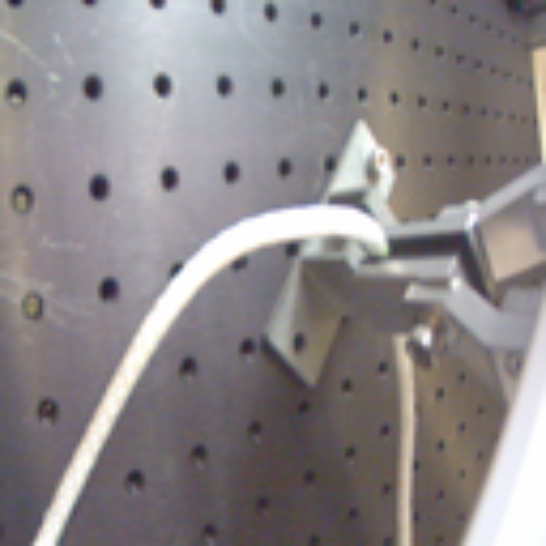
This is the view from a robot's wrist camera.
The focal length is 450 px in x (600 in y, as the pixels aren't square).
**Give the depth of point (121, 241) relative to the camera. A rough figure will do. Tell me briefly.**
The distance between the lens and point (121, 241) is 0.13 m.

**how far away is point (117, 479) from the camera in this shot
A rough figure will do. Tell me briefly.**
In camera coordinates, point (117, 479) has a depth of 0.13 m.

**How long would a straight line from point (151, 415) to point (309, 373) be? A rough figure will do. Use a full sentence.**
The actual distance between point (151, 415) and point (309, 373) is close to 0.06 m.

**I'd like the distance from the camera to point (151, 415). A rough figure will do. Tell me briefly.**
The distance from the camera to point (151, 415) is 0.14 m.

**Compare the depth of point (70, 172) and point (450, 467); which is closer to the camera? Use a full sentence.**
Checking point (70, 172) against point (450, 467), the one with less depth is point (70, 172).

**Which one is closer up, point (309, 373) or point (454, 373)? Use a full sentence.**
Looking at point (309, 373) and point (454, 373), the camera sits closer to point (309, 373).

